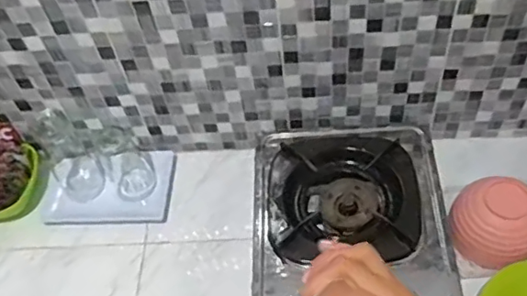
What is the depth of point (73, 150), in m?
0.87
